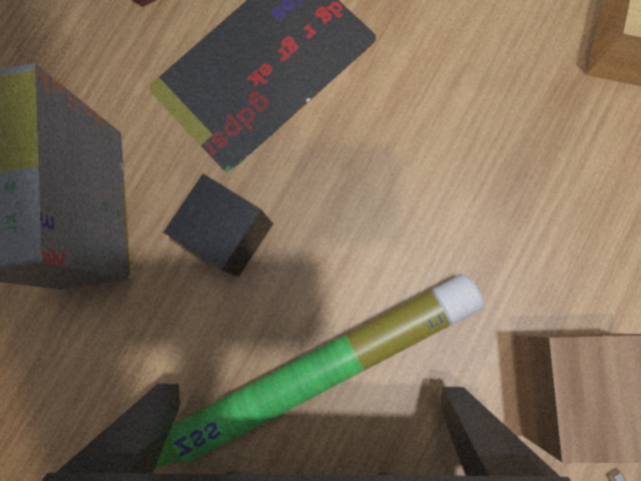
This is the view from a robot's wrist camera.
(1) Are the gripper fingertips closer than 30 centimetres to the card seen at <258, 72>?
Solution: yes
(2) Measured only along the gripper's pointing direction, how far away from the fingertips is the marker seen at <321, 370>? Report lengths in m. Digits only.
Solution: 0.010
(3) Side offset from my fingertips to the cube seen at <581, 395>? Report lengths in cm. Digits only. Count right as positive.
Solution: 8.0
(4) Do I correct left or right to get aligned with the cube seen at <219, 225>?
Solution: left
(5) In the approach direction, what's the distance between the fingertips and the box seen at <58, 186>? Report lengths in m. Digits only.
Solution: 0.012
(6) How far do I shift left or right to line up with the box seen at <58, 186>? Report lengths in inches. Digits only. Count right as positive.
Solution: -3.2
